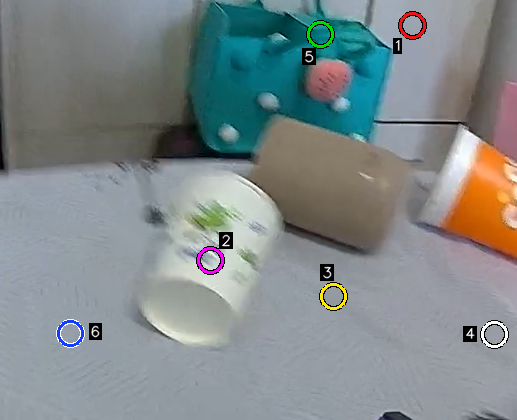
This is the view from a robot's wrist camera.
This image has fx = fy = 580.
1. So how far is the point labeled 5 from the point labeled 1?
The estimated distance from the point labeled 1 to the point labeled 5 is 15.4 inches.
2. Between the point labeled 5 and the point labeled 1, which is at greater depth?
Of the point labeled 5 and the point labeled 1, the one farther from the camera is the point labeled 1.
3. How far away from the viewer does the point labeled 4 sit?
Relative to the camera, the point labeled 4 sits at a depth of 14.5 inches.
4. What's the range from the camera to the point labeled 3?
The point labeled 3 sits 14.8 inches from the camera.
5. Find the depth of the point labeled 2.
Judging by eye, the point labeled 2 is 11.8 inches from the camera.
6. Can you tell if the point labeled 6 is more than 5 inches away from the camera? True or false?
True.
